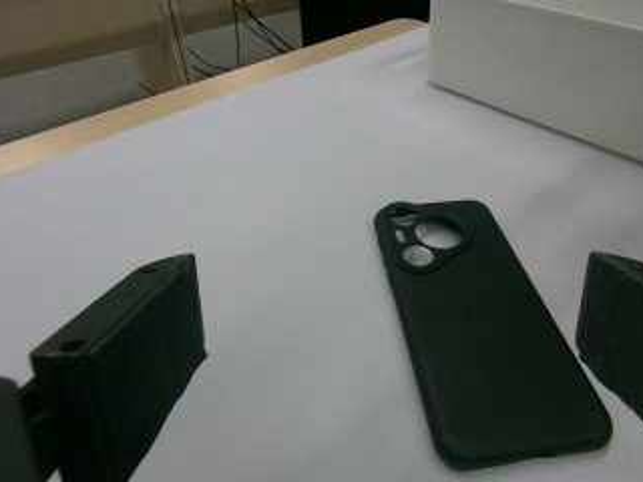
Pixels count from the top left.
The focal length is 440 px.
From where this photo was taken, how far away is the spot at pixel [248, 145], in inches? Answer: 14.5 in
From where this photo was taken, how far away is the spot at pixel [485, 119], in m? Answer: 0.391 m
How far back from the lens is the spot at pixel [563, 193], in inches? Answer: 12.0 in
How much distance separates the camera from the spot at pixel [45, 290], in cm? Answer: 25.3 cm
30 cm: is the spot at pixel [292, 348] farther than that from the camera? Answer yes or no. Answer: no
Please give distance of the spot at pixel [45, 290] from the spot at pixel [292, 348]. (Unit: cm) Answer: 14.6 cm
